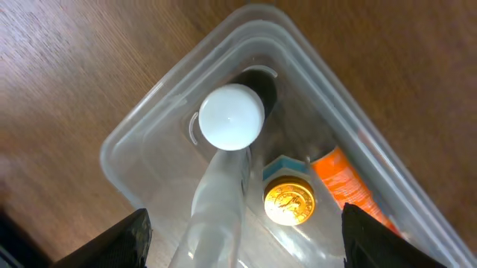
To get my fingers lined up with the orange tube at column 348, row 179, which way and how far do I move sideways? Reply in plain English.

Laterally, the orange tube at column 348, row 179 lies away from the gripper tips by 9.6 centimetres right.

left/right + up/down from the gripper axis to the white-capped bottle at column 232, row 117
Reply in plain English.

The sideways and vertical offset from the gripper's axis to the white-capped bottle at column 232, row 117 is 0.3 centimetres left and 2.2 centimetres up.

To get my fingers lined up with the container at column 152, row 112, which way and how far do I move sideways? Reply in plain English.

Laterally, the container at column 152, row 112 lies away from the gripper tips by 8.2 centimetres left.

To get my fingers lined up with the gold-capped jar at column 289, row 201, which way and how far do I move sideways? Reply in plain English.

Laterally, the gold-capped jar at column 289, row 201 lies away from the gripper tips by 4.0 centimetres right.

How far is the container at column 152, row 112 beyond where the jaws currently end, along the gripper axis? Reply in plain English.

In the pointing direction, the distance still to close between the jaws and the container at column 152, row 112 is 14.8 centimetres.

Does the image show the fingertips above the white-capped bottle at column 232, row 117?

No.

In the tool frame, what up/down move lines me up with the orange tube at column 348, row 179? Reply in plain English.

The gripper's vertical error to the orange tube at column 348, row 179, expressed in its own frame, is 5.1 centimetres down.

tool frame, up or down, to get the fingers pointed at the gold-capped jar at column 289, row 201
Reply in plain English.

To aim directly at the gold-capped jar at column 289, row 201, the end effector must shift, in its own frame, down.

